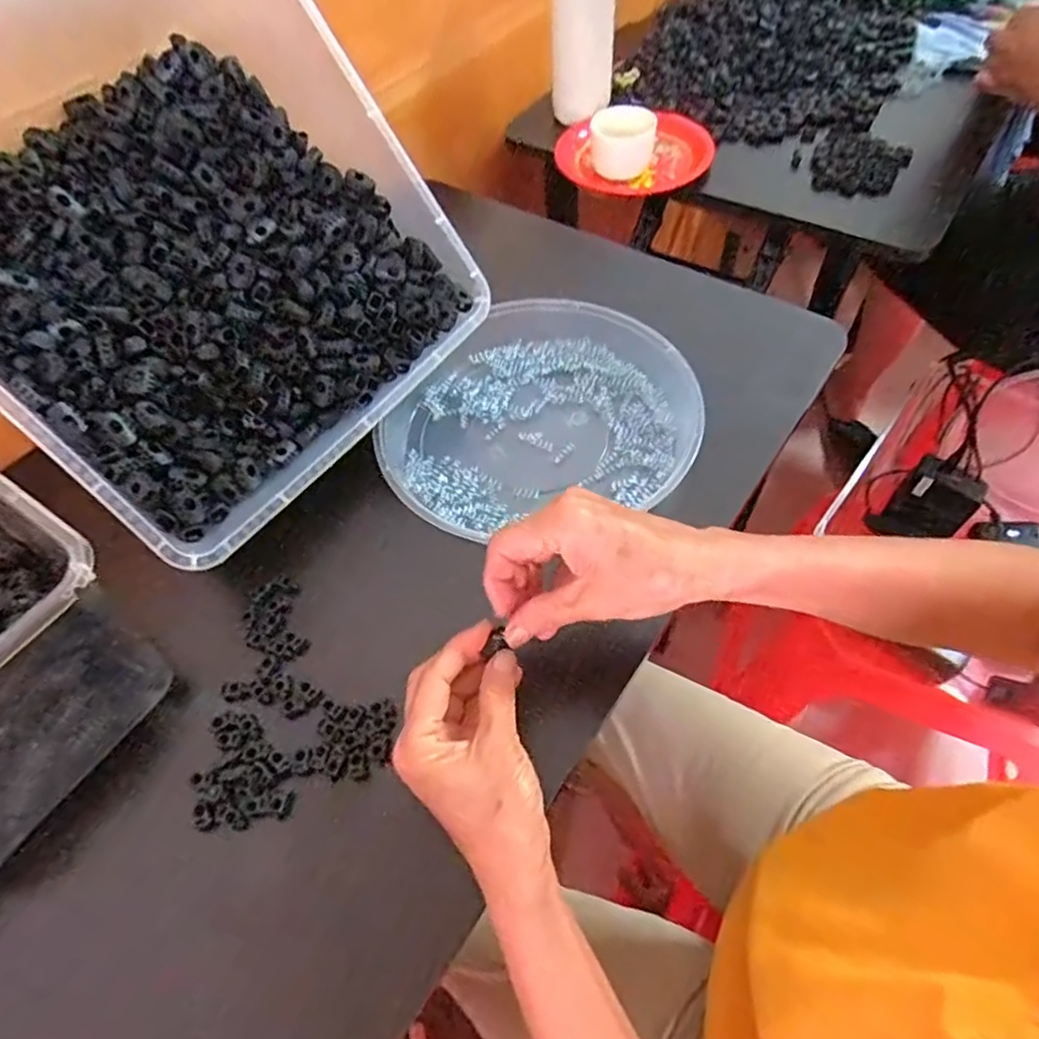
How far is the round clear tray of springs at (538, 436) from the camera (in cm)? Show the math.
Opposite edges: (373, 432), (704, 432)
Real span ≈ 25.2 cm
Span in the image = 704 − 373 = 331 px
Focal length ≈ 640 px
Distance from the camera = focal length × real span / span in the image = 640 × 25.2 / 331 = 48.7 cm
